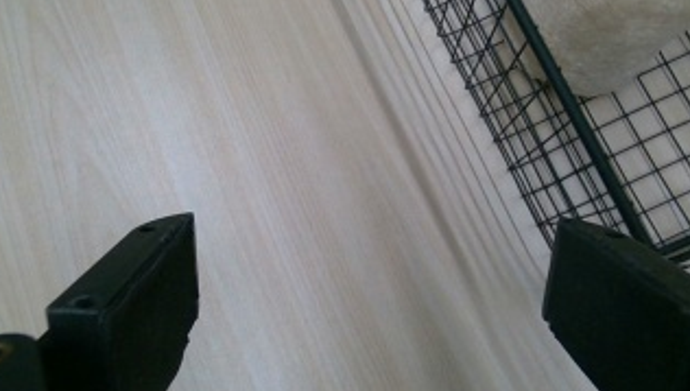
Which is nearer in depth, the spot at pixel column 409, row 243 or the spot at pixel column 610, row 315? The spot at pixel column 610, row 315
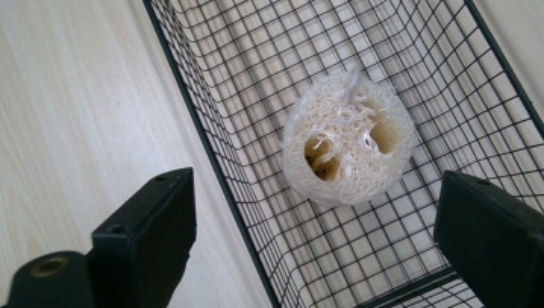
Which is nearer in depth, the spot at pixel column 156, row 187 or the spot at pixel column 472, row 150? The spot at pixel column 156, row 187
